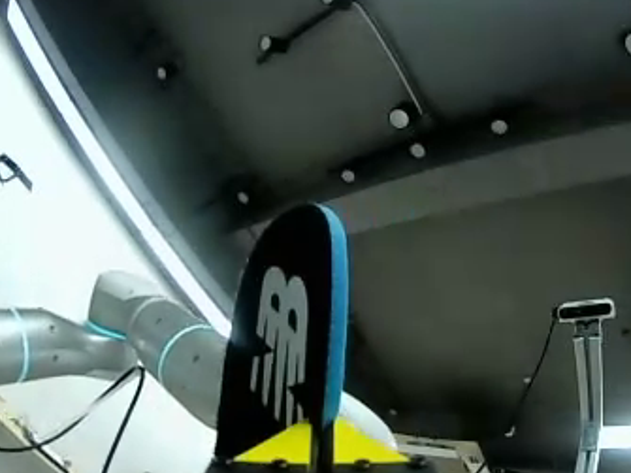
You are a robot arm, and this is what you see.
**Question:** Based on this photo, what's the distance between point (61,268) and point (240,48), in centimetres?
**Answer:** 205.7 centimetres.

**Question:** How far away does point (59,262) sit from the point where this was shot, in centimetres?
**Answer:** 253.0 centimetres.

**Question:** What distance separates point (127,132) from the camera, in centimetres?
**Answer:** 285.4 centimetres.

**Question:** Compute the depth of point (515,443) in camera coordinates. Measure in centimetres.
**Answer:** 312.8 centimetres.

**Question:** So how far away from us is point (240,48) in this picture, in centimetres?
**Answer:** 253.5 centimetres.

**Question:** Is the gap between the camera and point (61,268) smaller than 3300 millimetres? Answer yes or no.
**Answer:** Yes.

